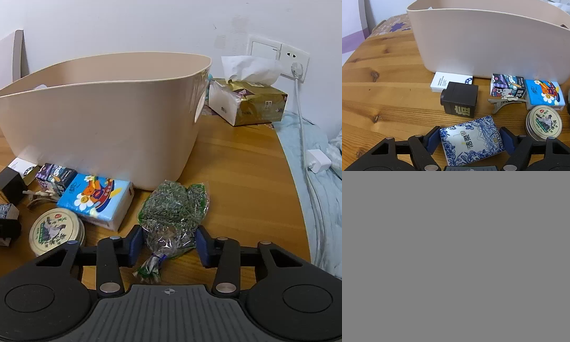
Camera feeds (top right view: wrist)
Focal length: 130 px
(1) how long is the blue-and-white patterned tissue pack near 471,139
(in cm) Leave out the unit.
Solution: 6.0
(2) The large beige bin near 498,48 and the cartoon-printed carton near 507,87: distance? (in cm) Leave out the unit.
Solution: 5.7
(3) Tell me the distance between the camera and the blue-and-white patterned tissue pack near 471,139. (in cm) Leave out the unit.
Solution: 13.1
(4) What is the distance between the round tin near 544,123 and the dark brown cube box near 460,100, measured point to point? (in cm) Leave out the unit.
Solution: 11.0
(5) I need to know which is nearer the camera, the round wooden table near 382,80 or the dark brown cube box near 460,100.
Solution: dark brown cube box
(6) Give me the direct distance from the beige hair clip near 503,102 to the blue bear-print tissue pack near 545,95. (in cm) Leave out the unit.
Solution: 6.6
